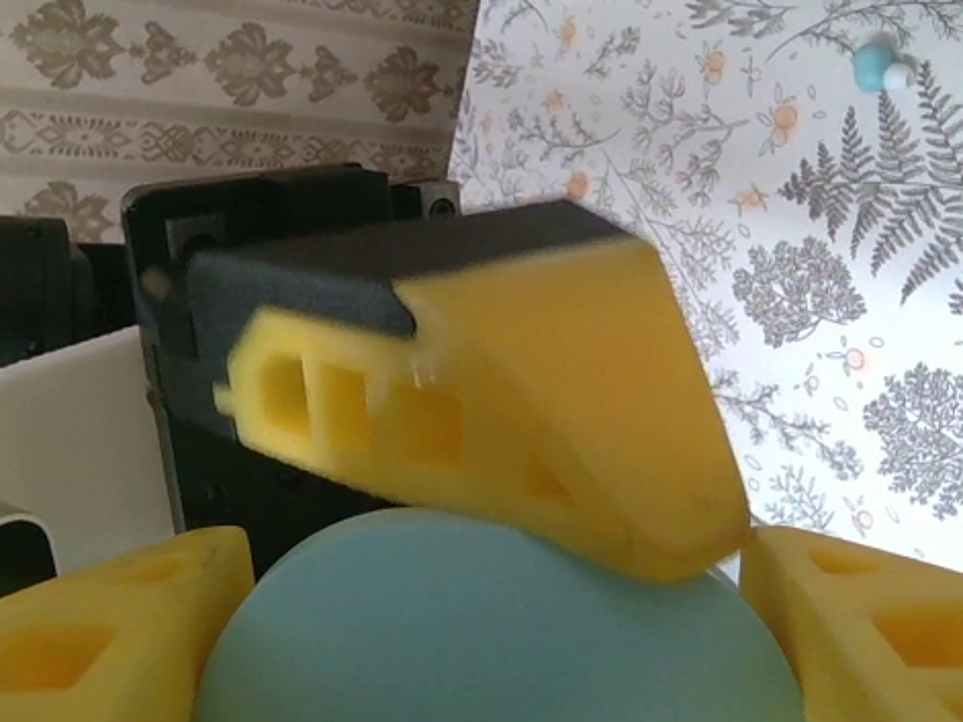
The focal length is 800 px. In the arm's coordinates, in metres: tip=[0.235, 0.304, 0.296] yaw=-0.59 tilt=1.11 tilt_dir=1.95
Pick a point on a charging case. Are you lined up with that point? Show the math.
Charging case: at (481, 651)
Going straight down, the gripper lands: right of the picture
Gap right in the picture ~ 0.016 m (as if seen from straight overhead; perspective puts the point's pixel left of the landing spot)
Gap up in the picture ~ -0.002 m
Picture right, in the arm's axes = (cos(yaw), sin(yaw)) = (cos(-0.59), sin(-0.59)) = (0.831, -0.556)
Picture up, in the arm's axes = (-sin(yaw), cos(yaw)) = (0.556, 0.831)
Move = gap right * picture right + gap up * picture up = 0.016 * (0.831, -0.556) + (-0.002) * (0.556, 0.831) = (0.012, -0.011) m
Target = tip + move = (0.235, 0.304) + (0.012, -0.011) = (0.247, 0.293) m
Length of the move = sqrt(0.012**2 + (-0.011)**2) = 0.016 m
Lined up (within 0.02 m)? 0.016 < 0.02, so yes
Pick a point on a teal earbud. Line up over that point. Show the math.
Teal earbud: at (880, 64)
Going straight down, the gripper lands: right of the picture
Gap right in the picture ~ -0.116 m
Gap up in the picture ~ 0.140 m
Picture right, in the arm's axes = (cos(yaw), sin(yaw)) = (cos(-0.59), sin(-0.59)) = (0.831, -0.556)
Picture up, in the arm's axes = (-sin(yaw), cos(yaw)) = (0.556, 0.831)
Move = gap right * picture right + gap up * picture up = -0.116 * (0.831, -0.556) + 0.140 * (0.556, 0.831) = (-0.019, 0.181) m
Target = tip + move = (0.235, 0.304) + (-0.019, 0.181) = (0.216, 0.485) m
Length of the move = sqrt((-0.019)**2 + 0.181**2) = 0.182 m
Lined up before the move (within 0.02 m)? 0.182 >= 0.02, so no
